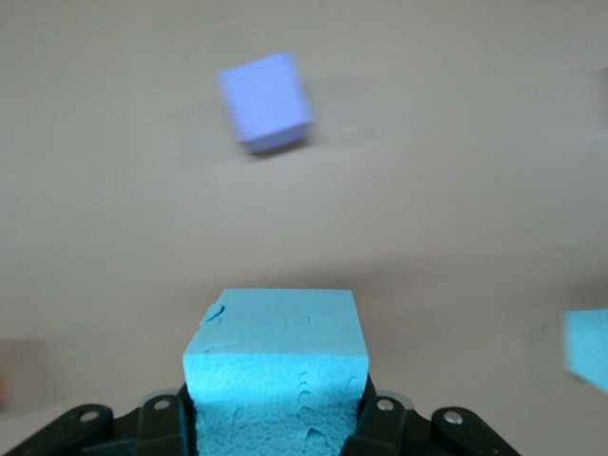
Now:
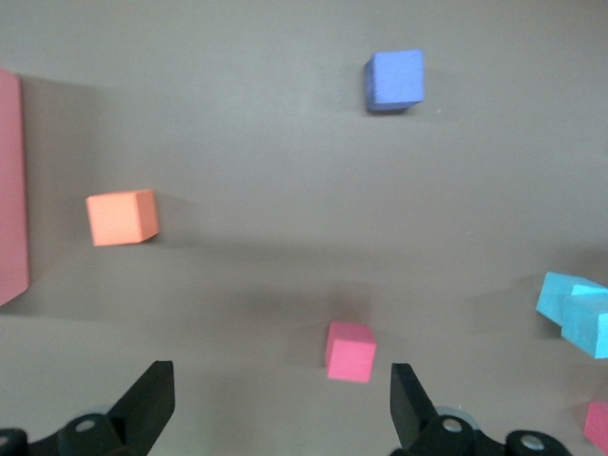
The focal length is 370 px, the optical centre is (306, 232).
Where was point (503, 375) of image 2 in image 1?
out of view
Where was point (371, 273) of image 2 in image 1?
hidden
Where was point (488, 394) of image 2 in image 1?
out of view
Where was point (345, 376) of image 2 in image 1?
out of view
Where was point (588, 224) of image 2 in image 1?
[603, 230]
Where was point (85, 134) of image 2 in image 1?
out of view
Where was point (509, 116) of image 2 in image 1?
[449, 113]
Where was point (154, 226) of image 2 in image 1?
out of view
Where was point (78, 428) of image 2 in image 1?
on the gripper
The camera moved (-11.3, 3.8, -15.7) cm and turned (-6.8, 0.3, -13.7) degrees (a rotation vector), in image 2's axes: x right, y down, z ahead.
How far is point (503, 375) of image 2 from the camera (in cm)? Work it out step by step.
Same point in image 1: out of view, so can't triangulate
Estimated depth ~ 58.0 cm
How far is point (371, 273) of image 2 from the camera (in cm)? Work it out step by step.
Same point in image 1: hidden, so can't triangulate
Estimated depth ~ 54.3 cm
